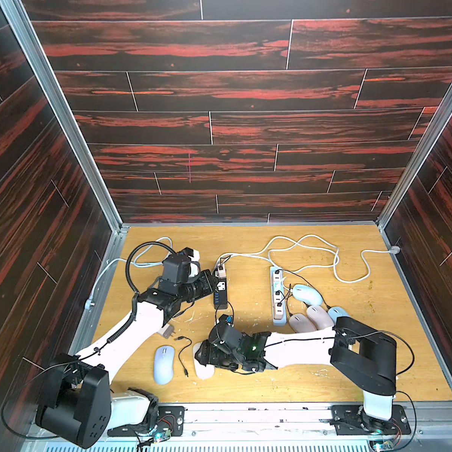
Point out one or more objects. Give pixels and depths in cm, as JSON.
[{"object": "white mouse", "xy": [164, 355], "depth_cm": 83.8}]
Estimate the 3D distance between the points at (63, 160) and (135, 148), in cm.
23.1
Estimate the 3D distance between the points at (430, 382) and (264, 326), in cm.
51.3
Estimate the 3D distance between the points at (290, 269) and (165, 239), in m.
0.534
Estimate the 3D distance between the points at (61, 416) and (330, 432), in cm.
64.4
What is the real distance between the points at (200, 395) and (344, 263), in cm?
71.2
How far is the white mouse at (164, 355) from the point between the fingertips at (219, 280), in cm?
27.9
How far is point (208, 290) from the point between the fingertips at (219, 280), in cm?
10.8
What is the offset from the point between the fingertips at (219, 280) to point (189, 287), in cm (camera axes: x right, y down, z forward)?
-6.7, 0.3, -13.6
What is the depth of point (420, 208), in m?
1.010
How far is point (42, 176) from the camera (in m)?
0.794
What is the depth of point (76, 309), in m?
0.960
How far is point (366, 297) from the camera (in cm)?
99.7
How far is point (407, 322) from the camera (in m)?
0.937
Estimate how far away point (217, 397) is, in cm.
79.8
